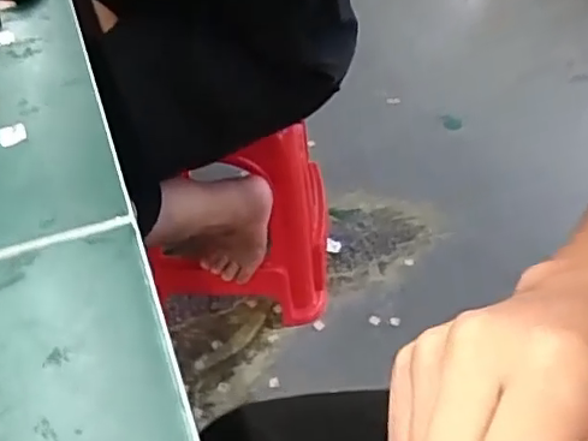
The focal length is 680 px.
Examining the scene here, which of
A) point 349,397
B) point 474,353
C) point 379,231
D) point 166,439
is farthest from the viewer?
point 379,231

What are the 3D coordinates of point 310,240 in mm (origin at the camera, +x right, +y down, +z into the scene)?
(24, 32, 1142)

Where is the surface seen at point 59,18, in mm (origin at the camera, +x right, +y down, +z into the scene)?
(-175, -150, 479)

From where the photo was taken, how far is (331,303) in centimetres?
121.8

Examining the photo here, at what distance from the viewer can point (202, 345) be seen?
3.855 feet

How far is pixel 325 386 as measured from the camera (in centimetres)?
112.3

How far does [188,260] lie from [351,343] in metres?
0.307

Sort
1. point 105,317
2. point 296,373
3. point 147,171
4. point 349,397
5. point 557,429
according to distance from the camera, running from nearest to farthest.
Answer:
point 557,429
point 105,317
point 349,397
point 147,171
point 296,373

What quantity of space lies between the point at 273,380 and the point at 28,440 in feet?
2.832

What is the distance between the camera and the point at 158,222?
0.843 m

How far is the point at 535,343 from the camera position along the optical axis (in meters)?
0.212

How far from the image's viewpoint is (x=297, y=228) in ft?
3.606

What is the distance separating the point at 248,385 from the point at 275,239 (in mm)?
239

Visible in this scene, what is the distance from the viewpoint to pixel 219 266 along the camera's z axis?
3.521 ft

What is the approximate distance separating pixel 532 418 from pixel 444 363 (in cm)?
3.5

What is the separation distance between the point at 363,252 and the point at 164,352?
1032 mm

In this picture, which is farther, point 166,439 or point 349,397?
point 349,397

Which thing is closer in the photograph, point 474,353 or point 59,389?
point 474,353

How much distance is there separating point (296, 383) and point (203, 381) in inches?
5.87

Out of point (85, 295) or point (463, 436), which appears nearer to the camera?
point (463, 436)

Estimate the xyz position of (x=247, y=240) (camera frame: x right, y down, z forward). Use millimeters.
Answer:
(-74, 30, 1036)

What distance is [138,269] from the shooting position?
319mm

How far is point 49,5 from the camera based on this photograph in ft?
1.630
